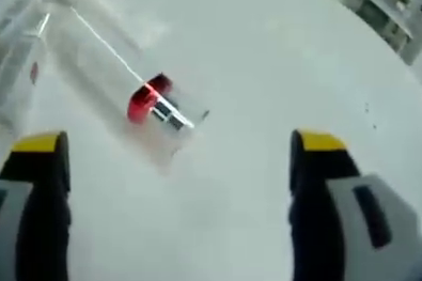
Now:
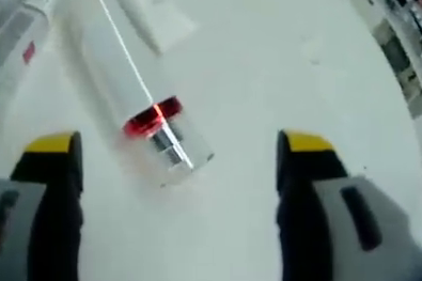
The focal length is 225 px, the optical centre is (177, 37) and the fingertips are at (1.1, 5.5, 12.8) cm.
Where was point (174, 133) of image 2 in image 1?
[170, 102]
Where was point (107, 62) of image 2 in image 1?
[100, 63]
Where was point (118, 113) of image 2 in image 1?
[118, 101]
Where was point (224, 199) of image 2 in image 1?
[232, 156]
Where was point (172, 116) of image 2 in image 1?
[164, 89]
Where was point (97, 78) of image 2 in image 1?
[95, 80]
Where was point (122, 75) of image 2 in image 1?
[114, 69]
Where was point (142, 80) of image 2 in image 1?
[132, 68]
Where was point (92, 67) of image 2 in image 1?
[89, 73]
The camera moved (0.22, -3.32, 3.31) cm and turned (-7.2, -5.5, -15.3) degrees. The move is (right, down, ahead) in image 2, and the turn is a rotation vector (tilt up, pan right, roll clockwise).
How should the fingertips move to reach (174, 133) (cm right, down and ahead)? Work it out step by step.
Same point in image 1: (170, 102)
Lens distortion: small
Without the rotation = (170, 102) rotated by (7.2, 5.5, 15.3) degrees = (179, 71)
Disparity in y = 71 − 133 = -62 px
Pixels from centre = 71 − 37 = 34 px
Depth = (focal length × move down − pixels from centre × move ahead) ÷ disparity = (225 × (-3.32) − 34 × 3.31) ÷ (-62) = (-747 − 112.54) ÷ (-62) = -859.54 ÷ (-62) = 13.9 cm
Right of the camera ≈ -0.2 cm
Down from the camera ≈ 6.3 cm
Offset = (right, down, depth) − fingertips = (-0.2, 6.3, 13.9) − (1.1, 5.5, 12.8) = (-1.3, 0.8, 1.1) cm
Would the fingertips close on that exact spot? maybe
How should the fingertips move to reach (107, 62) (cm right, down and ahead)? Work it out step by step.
Same point in image 1: (100, 63)
Lens distortion: small
Without the rotation = (100, 63) rotated by (7.2, 5.5, 15.3) degrees = (123, 17)
Disparity in y = 17 − 62 = -45 px
Pixels from centre = 17 − 37 = -20 px
Depth = (focal length × move down − pixels from centre × move ahead) ÷ disparity = (225 × (-3.32) − (-20) × 3.31) ÷ (-45) = (-747 − (-66.2)) ÷ (-45) = -680.8 ÷ (-45) = 15.1 cm
Right of the camera ≈ -4.9 cm
Down from the camera ≈ 1.7 cm
Offset = (right, down, depth) − fingertips = (-4.9, 1.7, 15.1) − (1.1, 5.5, 12.8) = (-6.0, -3.8, 2.3) cm
Would the fingertips close on that exact spot? no
